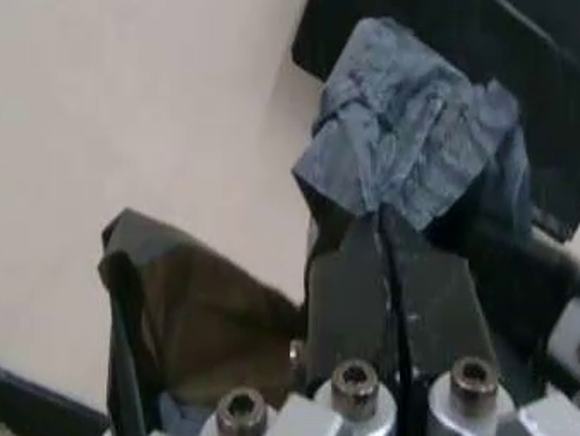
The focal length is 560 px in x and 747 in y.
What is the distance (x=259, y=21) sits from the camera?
1.690 ft

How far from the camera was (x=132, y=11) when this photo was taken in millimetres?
503

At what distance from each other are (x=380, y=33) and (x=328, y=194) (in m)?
0.037

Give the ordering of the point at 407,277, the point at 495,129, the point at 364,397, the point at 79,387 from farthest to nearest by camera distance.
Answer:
1. the point at 79,387
2. the point at 495,129
3. the point at 407,277
4. the point at 364,397

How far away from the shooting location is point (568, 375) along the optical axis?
0.151m

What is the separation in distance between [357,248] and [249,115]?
428 millimetres

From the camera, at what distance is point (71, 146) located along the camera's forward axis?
0.529m

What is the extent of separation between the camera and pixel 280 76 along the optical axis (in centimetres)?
53.1

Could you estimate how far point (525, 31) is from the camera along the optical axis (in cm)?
49.7

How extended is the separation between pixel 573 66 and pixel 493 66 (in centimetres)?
8.2

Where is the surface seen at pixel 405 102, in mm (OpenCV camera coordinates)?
(30, -22, 140)

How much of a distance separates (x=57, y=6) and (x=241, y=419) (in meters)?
0.481

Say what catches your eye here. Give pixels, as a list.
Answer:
- garbage bag (210, 323)

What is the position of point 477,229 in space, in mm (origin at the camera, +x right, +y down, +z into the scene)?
(51, 2, 146)

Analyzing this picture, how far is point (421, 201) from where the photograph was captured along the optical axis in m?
0.137

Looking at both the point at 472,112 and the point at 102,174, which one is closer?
the point at 472,112

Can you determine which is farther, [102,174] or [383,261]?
[102,174]

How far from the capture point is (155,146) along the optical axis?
21.13 inches
